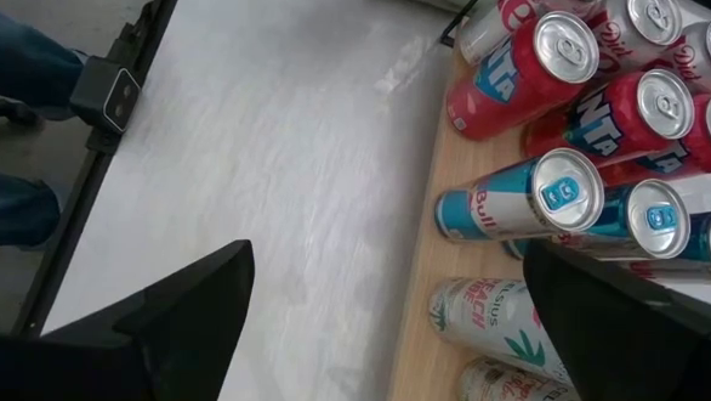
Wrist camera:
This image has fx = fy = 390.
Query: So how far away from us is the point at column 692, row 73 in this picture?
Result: 12.4 inches
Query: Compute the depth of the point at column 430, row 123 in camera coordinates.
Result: 16.5 inches
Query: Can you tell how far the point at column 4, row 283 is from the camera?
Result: 34.4 inches
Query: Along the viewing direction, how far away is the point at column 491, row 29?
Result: 13.3 inches
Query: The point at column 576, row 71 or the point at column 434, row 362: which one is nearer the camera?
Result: the point at column 576, row 71
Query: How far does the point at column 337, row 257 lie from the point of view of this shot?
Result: 14.5 inches
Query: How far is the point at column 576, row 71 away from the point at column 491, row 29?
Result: 3.7 inches
